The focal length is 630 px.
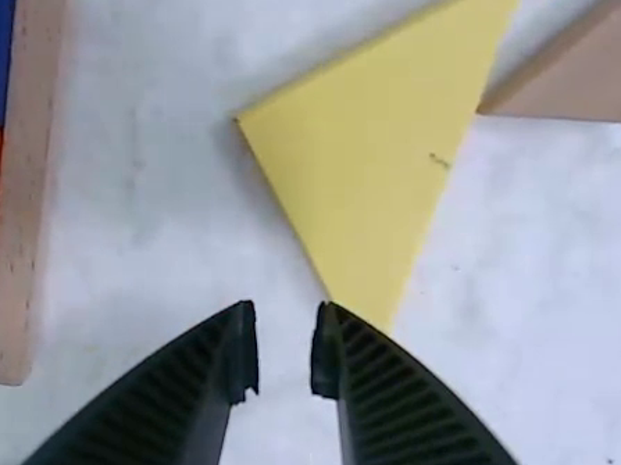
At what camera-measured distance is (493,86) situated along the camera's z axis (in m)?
0.136

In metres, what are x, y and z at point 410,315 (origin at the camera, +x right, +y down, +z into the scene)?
(0.024, 0.020, 0.153)

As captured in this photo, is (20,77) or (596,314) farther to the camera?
(596,314)

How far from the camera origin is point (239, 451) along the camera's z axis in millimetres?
163

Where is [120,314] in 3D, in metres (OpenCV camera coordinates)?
(-0.046, 0.020, 0.151)

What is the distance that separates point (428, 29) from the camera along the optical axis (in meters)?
0.128

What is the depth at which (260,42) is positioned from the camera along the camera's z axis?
0.133 metres

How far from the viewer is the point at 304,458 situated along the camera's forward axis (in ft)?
0.539

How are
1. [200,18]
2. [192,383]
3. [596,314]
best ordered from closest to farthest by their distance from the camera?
[192,383]
[200,18]
[596,314]

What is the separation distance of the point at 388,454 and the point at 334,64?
0.255 ft

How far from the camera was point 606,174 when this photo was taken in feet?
0.472

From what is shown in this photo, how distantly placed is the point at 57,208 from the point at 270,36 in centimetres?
6.3

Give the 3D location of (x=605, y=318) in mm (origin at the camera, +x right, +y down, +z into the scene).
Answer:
(69, 20, 154)

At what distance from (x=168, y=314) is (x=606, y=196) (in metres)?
0.104

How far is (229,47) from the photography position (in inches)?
5.23

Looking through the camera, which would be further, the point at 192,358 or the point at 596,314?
the point at 596,314

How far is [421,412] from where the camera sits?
9.6cm

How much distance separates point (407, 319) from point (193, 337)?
2.31 inches

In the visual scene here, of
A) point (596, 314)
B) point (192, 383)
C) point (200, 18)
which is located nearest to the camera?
point (192, 383)

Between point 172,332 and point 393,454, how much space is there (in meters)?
0.078

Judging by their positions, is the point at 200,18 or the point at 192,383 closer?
the point at 192,383

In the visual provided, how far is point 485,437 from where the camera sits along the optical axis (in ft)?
0.299
